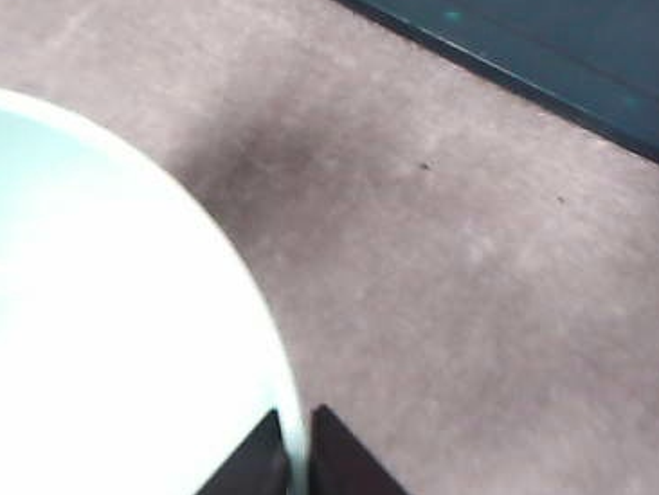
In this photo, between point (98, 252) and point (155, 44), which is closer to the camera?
point (98, 252)

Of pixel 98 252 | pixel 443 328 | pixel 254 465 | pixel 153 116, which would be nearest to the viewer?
pixel 254 465

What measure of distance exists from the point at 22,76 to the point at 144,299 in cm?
10.9

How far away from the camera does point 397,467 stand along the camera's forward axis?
20.0 centimetres

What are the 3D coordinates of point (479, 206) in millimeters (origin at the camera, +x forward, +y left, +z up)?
(207, -38, 11)

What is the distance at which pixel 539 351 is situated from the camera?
19.9 centimetres

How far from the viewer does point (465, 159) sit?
0.687 ft

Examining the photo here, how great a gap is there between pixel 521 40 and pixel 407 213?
2.03 inches

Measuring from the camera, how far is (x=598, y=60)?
0.672 ft

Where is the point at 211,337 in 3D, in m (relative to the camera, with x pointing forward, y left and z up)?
(0.153, 0.022, -0.017)

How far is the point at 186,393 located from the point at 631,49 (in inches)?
5.37

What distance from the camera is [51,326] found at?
0.537 feet

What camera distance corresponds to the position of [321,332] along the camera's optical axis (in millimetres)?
208

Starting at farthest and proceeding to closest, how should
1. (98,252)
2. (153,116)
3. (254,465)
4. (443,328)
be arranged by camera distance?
(153,116) → (443,328) → (98,252) → (254,465)

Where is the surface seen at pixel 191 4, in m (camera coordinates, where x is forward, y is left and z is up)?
(0.228, 0.039, 0.069)

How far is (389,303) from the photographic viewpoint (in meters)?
0.206

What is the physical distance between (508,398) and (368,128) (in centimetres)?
7.7

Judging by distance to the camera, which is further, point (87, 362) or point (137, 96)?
point (137, 96)

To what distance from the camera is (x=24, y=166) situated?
136mm

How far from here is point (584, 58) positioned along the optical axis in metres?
0.205

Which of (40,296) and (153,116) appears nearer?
(40,296)

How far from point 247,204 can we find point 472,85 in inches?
2.62

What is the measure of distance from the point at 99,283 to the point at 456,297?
89 mm
